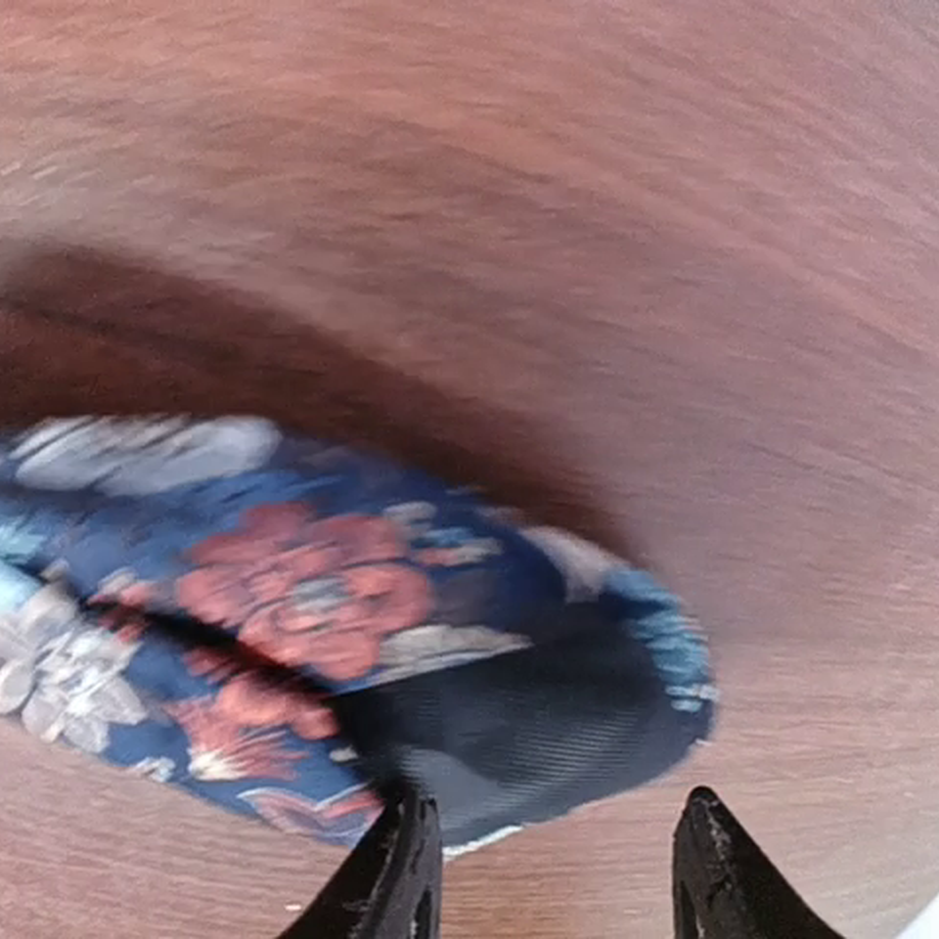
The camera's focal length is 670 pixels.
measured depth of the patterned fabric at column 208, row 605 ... 77 mm.
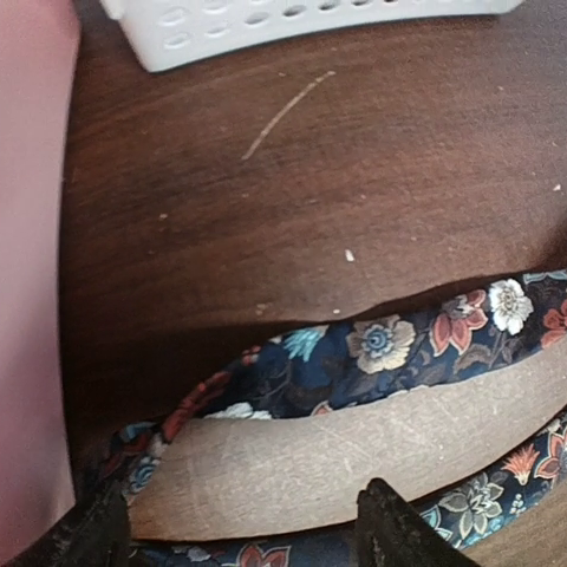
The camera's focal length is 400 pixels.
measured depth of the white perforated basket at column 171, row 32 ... 113 mm.
